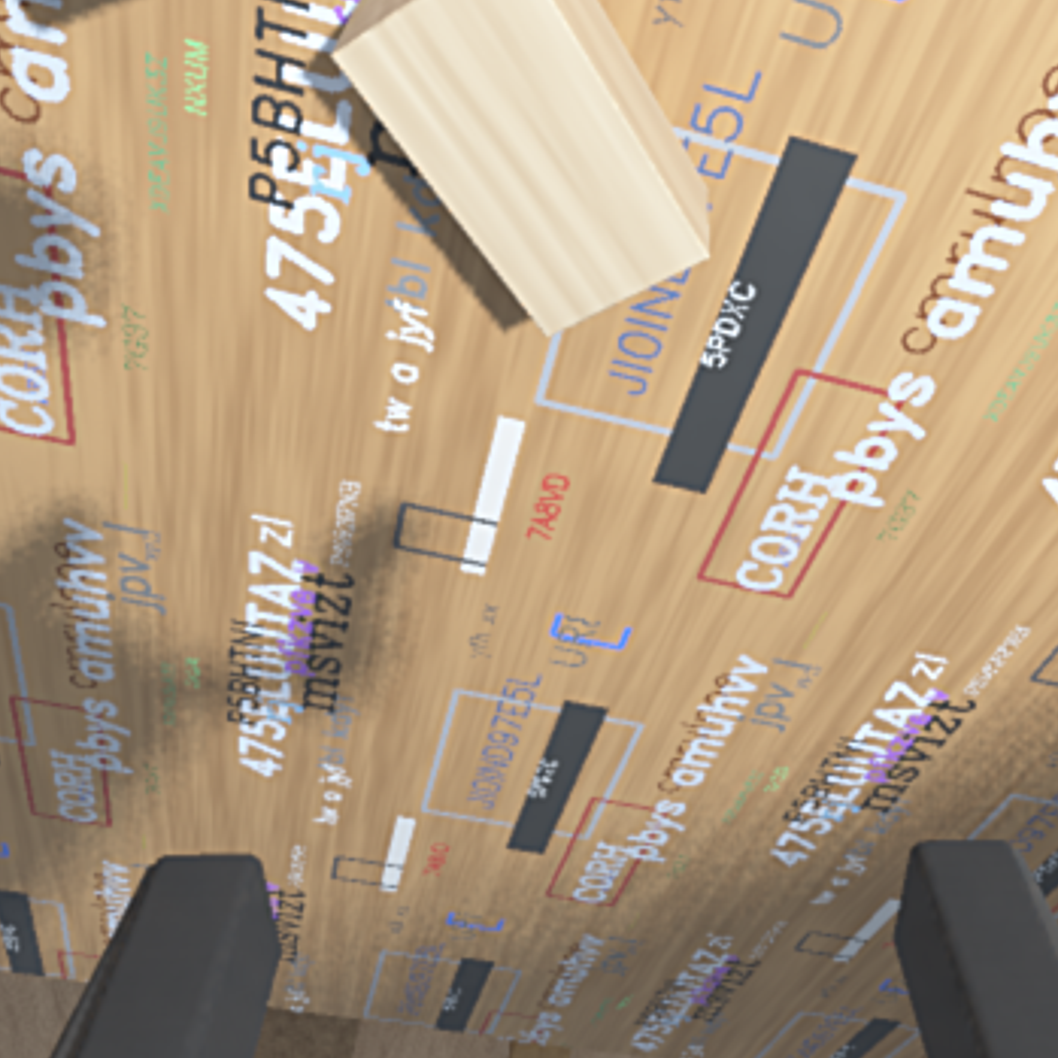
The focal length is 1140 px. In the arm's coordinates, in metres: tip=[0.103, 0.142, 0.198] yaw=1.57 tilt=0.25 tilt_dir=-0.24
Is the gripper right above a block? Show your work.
Block: at (529, 116)
Where the gripper would land: (639, 20)
Gap right in the picture ≈ -0.024 m
Gap up in the picture ≈ -0.008 m
Picture right, in the arm's axes = (cos(yaw), sin(yaw)) = (cos(1.57), sin(1.57)) = (0.001, 1.000)
Picture up, in the arm's axes = (-sin(yaw), cos(yaw)) = (-1.000, 0.001)
Move = gap right × picture right + gap up × picture up = -0.024 × (0.001, 1.000) + (-0.008) × (-1.000, 0.001) = (0.008, -0.024) m
Goal = tip + move = (0.103, 0.142) + (0.008, -0.024) = (0.111, 0.118) m
Distance to move = √(0.008² + (-0.024)²) = 0.025 m
Lined up (within 0.02 m)? 0.025 ≥ 0.02, so no
